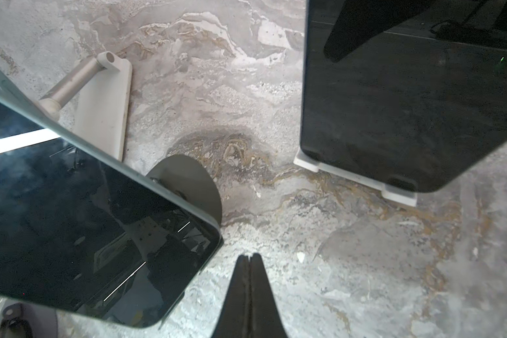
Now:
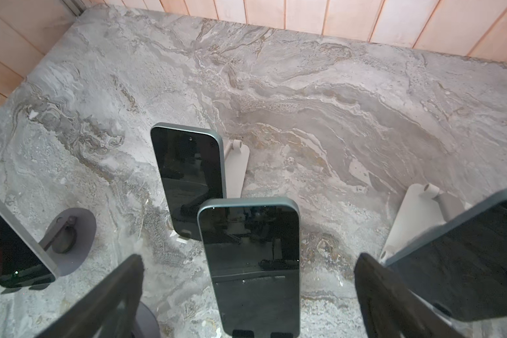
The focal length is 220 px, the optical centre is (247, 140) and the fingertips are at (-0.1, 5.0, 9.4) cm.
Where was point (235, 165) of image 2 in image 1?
[113, 89]
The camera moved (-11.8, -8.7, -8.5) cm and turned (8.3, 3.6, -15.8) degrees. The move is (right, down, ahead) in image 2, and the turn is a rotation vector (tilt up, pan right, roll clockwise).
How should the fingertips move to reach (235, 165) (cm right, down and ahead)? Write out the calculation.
Match in image 1: (113, 89)
Lens distortion: small
With the camera's turn undone = (113, 89) rotated by (-8.3, -3.6, 15.8) degrees = (114, 84)
Shift in x = 114 - 235 = -121 px
Pixels from centre = 114 - 247 = -133 px
Depth = (focal length * move right - pixels from centre * move ahead) / shift = (220 * (-11.8) - (-133) * (-8.5)) / (-121) = (-2596 - 1130.5) / (-121) = -3726.5 / (-121) = 30.8 cm
Right of the camera ~ -1.7 cm
Down from the camera ~ 3.3 cm
From the fingertips = (right, down, depth) - fingertips = (-1.7, 3.3, 30.8) - (-0.1, 5.0, 9.4) = (-1.6, -1.7, 21.4) cm
Would closing now pinch that exact spot? no
